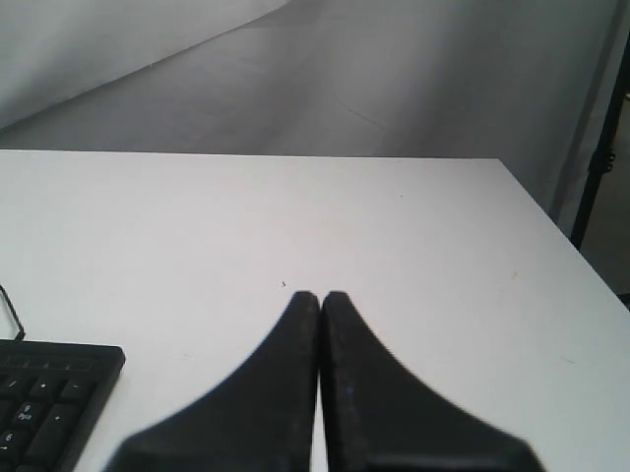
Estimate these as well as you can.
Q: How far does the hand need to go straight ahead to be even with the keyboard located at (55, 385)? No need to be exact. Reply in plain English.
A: The approach depth from the fingertips to the keyboard located at (55, 385) is about 0.15 metres.
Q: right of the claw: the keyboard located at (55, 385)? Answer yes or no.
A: no
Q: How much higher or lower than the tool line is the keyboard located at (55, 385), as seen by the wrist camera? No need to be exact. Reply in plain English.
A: The up/down offset of the keyboard located at (55, 385) from the tool axis, in the gripper frame, is 0.13 metres down.
